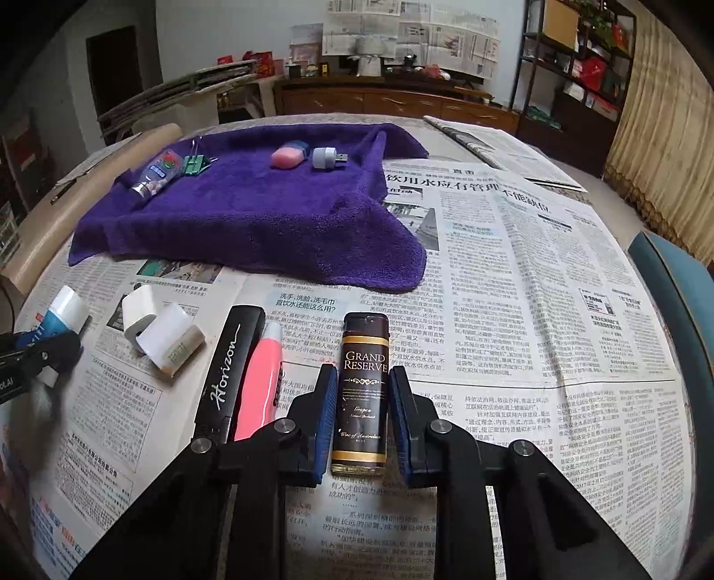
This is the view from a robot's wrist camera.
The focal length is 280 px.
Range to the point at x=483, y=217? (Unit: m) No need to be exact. approximately 0.22 meters
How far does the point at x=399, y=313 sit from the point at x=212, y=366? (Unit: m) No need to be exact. approximately 0.10 meters
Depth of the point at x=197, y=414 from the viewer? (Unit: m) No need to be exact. approximately 0.10 meters
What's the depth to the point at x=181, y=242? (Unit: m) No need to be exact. approximately 0.16 meters
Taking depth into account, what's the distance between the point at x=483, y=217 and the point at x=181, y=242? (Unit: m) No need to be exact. approximately 0.25 meters
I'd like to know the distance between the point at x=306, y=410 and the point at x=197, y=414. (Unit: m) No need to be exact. approximately 0.06 meters
